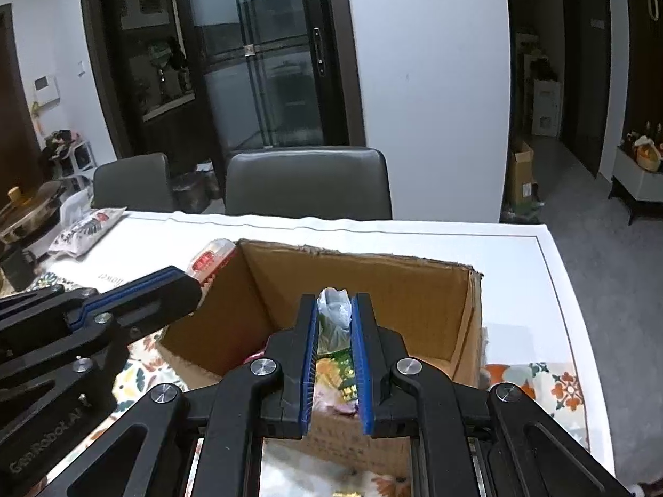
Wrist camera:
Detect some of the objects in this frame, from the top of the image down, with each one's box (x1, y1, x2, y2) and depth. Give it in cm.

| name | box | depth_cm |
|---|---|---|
| brown cardboard box | [508, 139, 536, 208] | 123.7 |
| black chair | [225, 146, 392, 220] | 65.9 |
| black chair | [93, 153, 176, 213] | 85.9 |
| white plastic packet | [48, 208, 126, 258] | 60.9 |
| brown cardboard box | [158, 241, 482, 476] | 28.2 |

